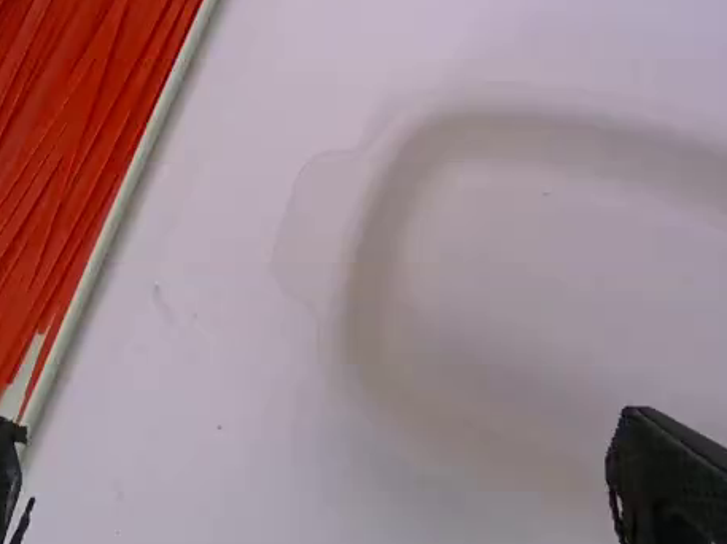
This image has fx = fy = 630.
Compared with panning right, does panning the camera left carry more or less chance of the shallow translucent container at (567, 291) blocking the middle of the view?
less
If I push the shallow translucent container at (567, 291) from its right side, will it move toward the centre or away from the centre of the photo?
toward the centre
